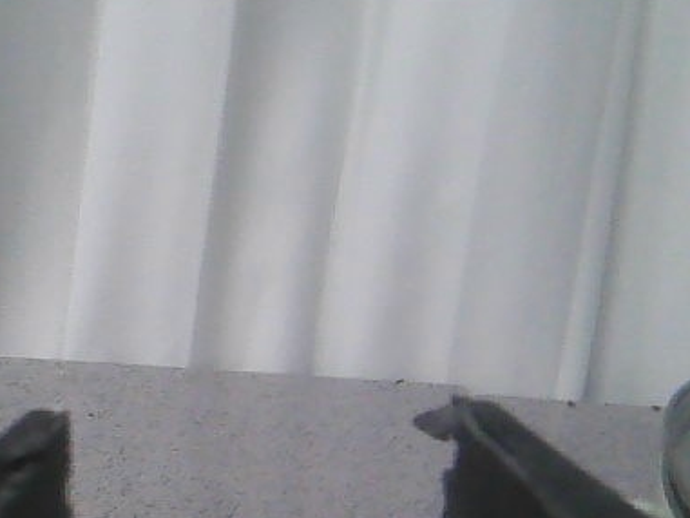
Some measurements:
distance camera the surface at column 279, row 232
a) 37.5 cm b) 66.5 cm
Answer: b)
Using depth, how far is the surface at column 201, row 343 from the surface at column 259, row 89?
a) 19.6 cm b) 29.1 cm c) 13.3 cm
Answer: a)
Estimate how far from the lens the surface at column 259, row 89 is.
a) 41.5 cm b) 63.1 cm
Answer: b)
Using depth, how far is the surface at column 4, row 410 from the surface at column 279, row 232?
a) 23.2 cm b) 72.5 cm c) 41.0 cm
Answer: a)
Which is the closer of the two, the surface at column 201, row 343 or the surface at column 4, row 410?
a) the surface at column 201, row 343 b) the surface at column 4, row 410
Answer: b)
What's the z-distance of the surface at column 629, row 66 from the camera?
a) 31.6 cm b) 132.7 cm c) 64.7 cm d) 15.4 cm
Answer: c)
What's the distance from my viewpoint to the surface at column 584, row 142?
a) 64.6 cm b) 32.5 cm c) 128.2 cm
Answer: a)
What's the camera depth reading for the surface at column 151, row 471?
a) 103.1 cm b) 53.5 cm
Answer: b)
